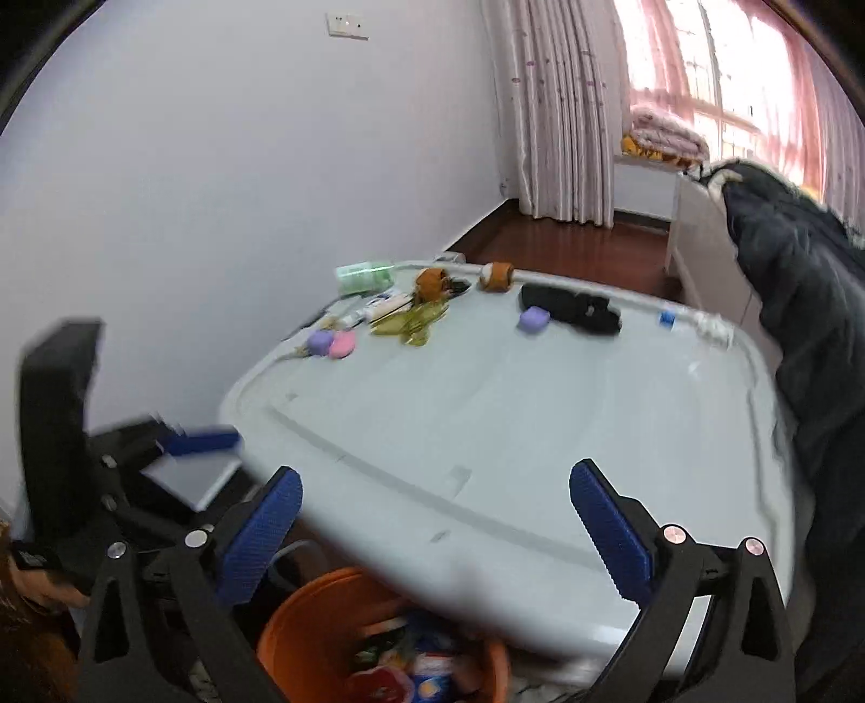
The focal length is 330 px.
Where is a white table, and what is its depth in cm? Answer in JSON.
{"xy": [540, 421], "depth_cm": 29.5}
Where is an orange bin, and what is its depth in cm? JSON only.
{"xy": [303, 639], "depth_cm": 26.2}
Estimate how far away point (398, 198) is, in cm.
95.1
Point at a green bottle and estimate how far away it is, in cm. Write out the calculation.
Position in the image: (363, 275)
Edges: (337, 282), (394, 275)
Apparent size = sqrt((394 - 337)^2 + (282 - 275)^2) = 57 px
Actual size: about 9.2 cm
Depth = focal length * actual size / apparent size = 330 * 9.2 / 57 = 53.3 cm
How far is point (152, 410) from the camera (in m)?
0.445
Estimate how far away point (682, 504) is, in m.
0.201
